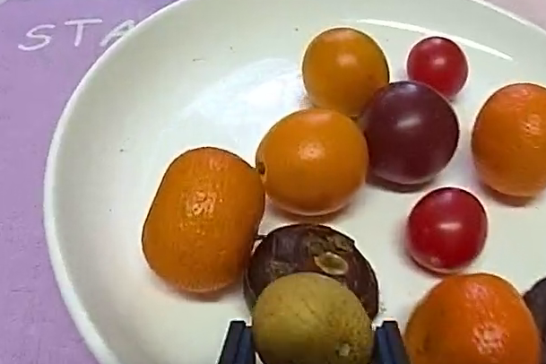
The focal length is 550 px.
1. Given a maximum jaw aperture of 2 in, is the larger smooth yellow-orange fruit @ [202, 222] too wide to be grasped between the jaws?
no
2. With the larger smooth yellow-orange fruit @ [202, 222] as the fixed target, is the white plate @ [207, 68] moved down or up in the image?
down
3. Thinking about the white plate @ [207, 68], would the larger smooth yellow-orange fruit @ [202, 222] need to go farther away from the camera or closer to the camera to end up in the same spot?
farther
